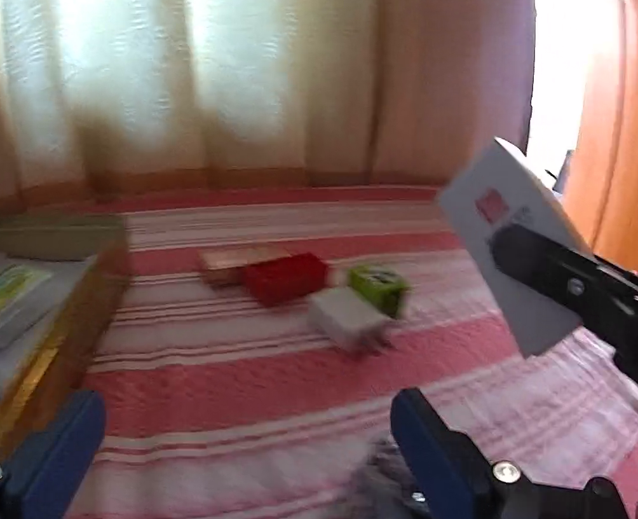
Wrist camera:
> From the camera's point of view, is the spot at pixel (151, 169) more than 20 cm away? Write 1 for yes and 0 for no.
1
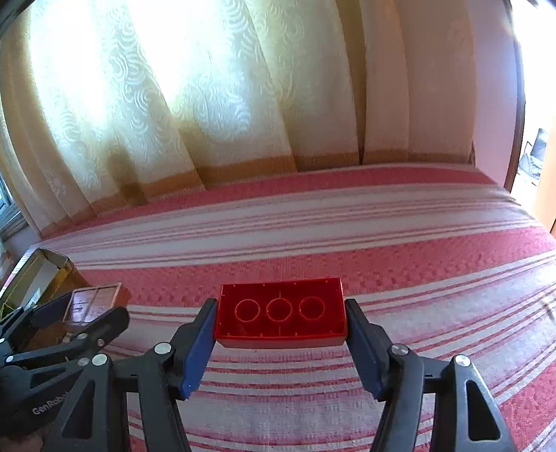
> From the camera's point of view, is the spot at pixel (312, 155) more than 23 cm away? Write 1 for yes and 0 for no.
1
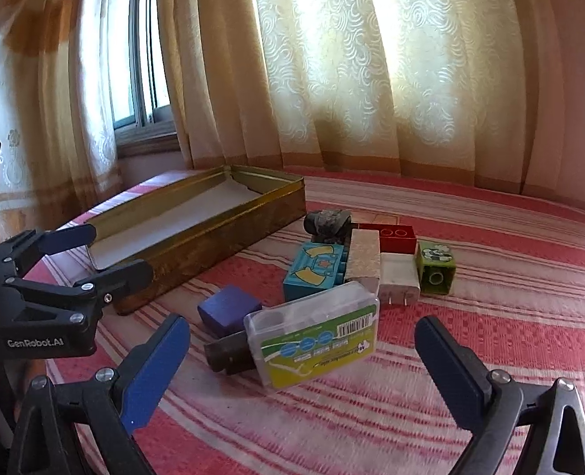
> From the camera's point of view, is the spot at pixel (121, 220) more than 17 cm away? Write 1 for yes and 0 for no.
1
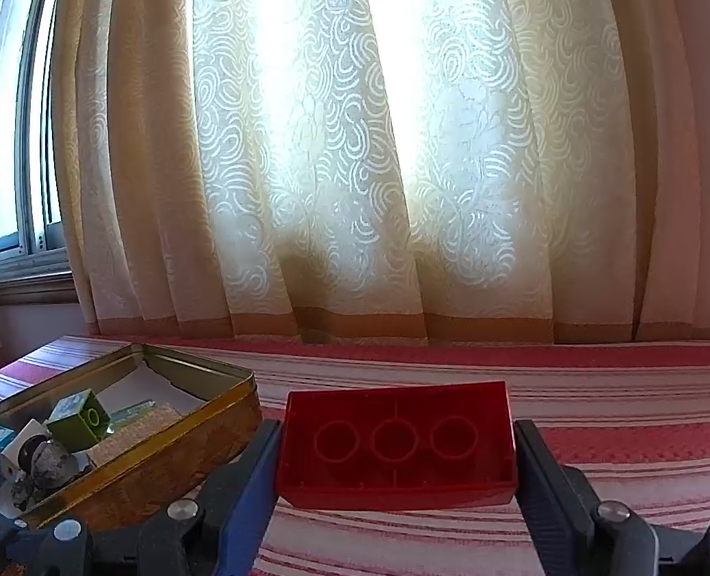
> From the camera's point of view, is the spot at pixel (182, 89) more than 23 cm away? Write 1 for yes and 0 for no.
1
